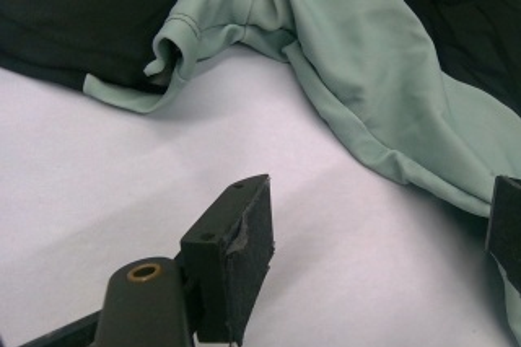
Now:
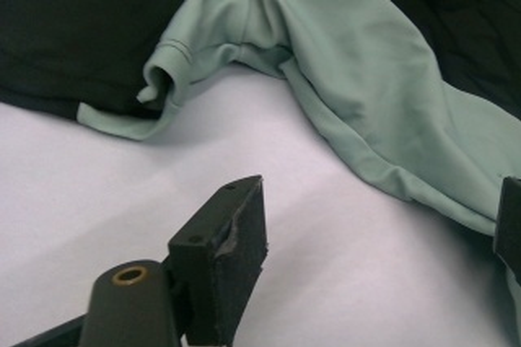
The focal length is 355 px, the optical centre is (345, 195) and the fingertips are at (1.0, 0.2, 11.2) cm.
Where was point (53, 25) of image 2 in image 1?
out of view
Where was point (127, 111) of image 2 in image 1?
[133, 84]
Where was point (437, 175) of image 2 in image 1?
[433, 159]
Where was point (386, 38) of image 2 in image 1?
[388, 25]
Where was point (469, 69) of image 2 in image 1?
[466, 61]
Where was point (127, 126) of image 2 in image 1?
[133, 99]
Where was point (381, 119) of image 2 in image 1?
[381, 104]
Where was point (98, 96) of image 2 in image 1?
[104, 68]
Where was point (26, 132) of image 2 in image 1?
[32, 101]
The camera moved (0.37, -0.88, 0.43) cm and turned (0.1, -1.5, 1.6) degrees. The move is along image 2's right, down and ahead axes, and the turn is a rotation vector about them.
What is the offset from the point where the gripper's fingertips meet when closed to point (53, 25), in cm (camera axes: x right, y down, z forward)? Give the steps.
Same point in image 1: out of view, so can't triangulate
Depth ≈ 15.0 cm
Right of the camera = (x − centre x) × depth ÷ focal length = (53 − 345) × 15.0 ÷ 355 = -12.3 cm
Down from the camera = (y − centre y) × depth ÷ focal length = (25 − 195) × 15.0 ÷ 355 = -7.2 cm
Offset = (right, down, depth) − fingertips = (-12.3, -7.2, 15.0) − (1.0, 0.2, 11.2) = (-13.3, -7.4, 3.8) cm
Between the fingers? no
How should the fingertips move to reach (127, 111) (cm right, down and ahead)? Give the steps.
Same point in image 1: (133, 84)
Lens distortion: small
Without the rotation = (133, 84) rotated by (-0.1, 1.5, -1.6) degrees = (143, 92)
Shift in y = 92 − 111 = -19 px
Pixels from centre = 92 − 195 = -103 px
Depth = (focal length × move down − pixels from centre × move ahead) ÷ shift = (355 × (-0.88) − (-103) × 0.43) ÷ (-19) = (-312.4 − (-44.29)) ÷ (-19) = -268.11 ÷ (-19) = 14.1 cm
Right of the camera = (x − centre x) × depth ÷ focal length = (127 − 345) × 14.1 ÷ 355 = -8.7 cm
Down from the camera = (y − centre y) × depth ÷ focal length = (111 − 195) × 14.1 ÷ 355 = -3.3 cm
Offset = (right, down, depth) − fingertips = (-8.7, -3.3, 14.1) − (1.0, 0.2, 11.2) = (-9.7, -3.5, 2.9) cm
Between the fingers? no
